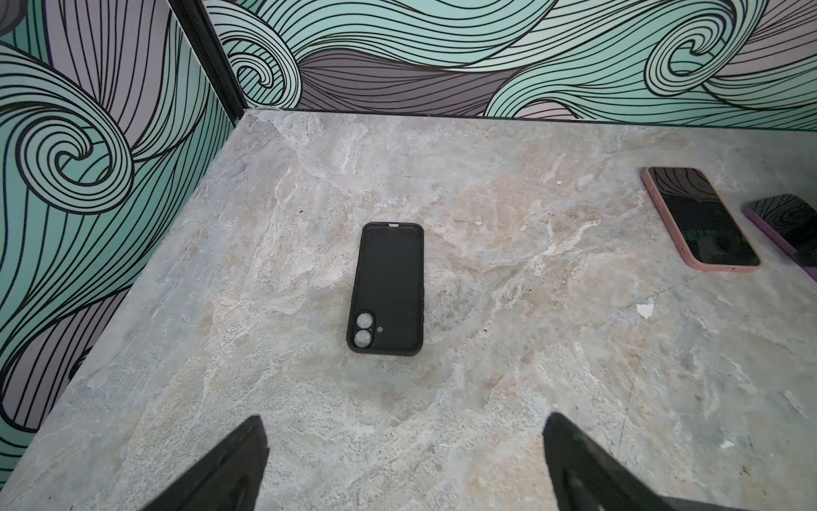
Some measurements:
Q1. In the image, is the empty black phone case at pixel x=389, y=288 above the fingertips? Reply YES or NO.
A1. YES

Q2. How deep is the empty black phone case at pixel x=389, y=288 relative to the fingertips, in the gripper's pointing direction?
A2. about 8.1 inches

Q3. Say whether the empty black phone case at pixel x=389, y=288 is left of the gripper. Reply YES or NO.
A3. YES

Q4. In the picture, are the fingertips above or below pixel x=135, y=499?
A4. above

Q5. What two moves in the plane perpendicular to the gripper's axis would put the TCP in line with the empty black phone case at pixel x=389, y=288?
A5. left: 0.4 inches, down: 2.9 inches

